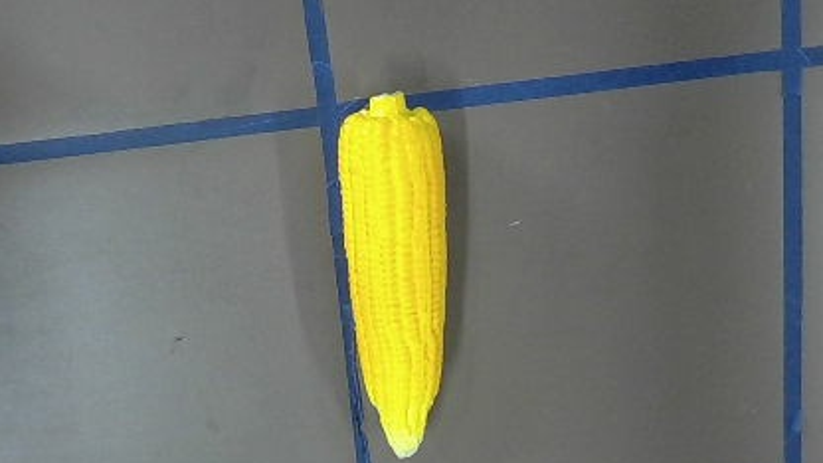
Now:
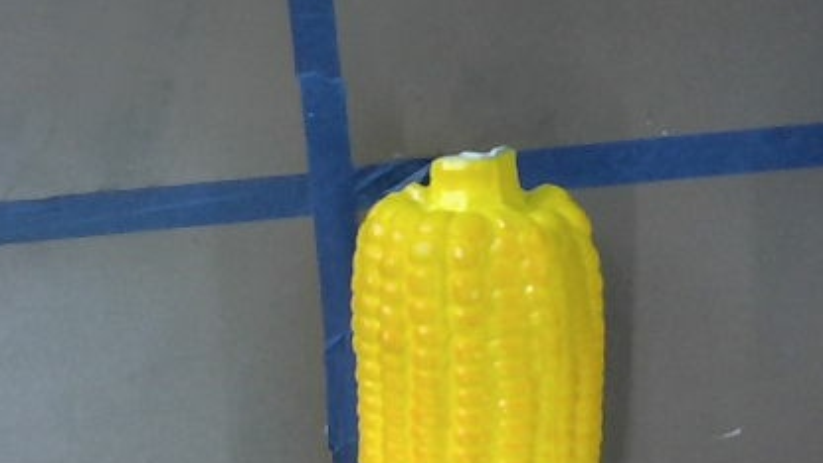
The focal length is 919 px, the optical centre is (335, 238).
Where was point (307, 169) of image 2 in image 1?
[316, 104]
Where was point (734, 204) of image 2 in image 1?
[509, 116]
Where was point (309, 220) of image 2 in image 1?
[318, 128]
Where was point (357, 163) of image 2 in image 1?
[338, 101]
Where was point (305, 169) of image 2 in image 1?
[315, 104]
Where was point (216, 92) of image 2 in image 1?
[275, 71]
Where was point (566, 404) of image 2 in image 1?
[425, 196]
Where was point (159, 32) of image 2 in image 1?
[250, 46]
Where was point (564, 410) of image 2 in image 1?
[424, 198]
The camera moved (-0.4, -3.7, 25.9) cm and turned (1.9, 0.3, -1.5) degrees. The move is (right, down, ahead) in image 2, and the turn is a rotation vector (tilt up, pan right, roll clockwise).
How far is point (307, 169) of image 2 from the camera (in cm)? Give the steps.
Same point in image 1: (316, 104)
Lens distortion: small
With the camera's turn undone = (316, 104) rotated by (-1.9, -0.3, 1.5) degrees = (314, 134)
Parallax in y = 134 − 169 = -35 px
Pixels from centre = 134 − 238 = -104 px
Depth = (focal length × move down − pixels from centre × move ahead) / parallax = (919 × (-3.7) − (-104) × 25.9) / (-35) = (-3400.3 − (-2693.6)) / (-35) = -706.7 / (-35) = 20.2 cm
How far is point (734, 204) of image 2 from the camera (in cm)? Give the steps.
Same point in image 1: (509, 116)
Lens distortion: small
With the camera's turn undone = (509, 116) rotated by (-1.9, -0.3, 1.5) degrees = (506, 151)
Parallax in x = 506 − 734 = -228 px
Pixels from centre = 506 − 335 = 171 px
Depth = (focal length × move right − pixels from centre × move ahead) / parallax = (919 × (-0.4) − 171 × 25.9) / (-228) = (-367.6 − 4428.9) / (-228) = -4796.5 / (-228) = 21.0 cm
